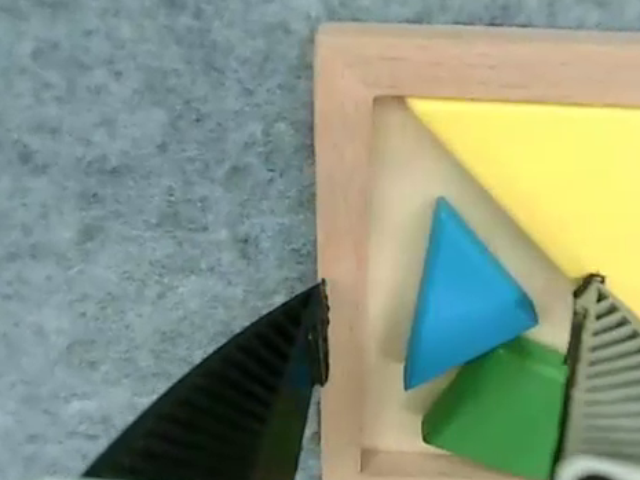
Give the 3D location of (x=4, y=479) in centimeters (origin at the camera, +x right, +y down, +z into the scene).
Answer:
(-8.9, 6.7, 18.5)

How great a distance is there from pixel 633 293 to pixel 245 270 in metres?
0.079

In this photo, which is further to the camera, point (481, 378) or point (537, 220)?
point (481, 378)

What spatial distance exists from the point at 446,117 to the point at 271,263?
51mm

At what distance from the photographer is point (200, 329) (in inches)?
5.74

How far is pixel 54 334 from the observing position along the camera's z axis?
15.0 centimetres

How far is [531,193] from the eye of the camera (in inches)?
4.29

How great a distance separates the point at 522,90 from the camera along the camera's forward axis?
0.099 m

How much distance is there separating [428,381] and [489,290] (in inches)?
1.39

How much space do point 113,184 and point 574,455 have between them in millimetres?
95

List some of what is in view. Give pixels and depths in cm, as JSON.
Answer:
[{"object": "blue triangle", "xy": [461, 319], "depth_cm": 12.6}, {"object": "tray", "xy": [340, 157], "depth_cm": 11.0}]

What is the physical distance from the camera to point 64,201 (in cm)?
12.9

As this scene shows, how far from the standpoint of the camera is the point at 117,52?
110 millimetres

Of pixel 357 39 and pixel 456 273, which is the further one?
pixel 456 273

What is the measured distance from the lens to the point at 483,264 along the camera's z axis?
120mm

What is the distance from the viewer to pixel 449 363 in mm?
132

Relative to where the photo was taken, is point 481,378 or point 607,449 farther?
point 481,378

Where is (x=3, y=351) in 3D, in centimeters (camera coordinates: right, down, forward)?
(-7.5, 2.6, 15.5)
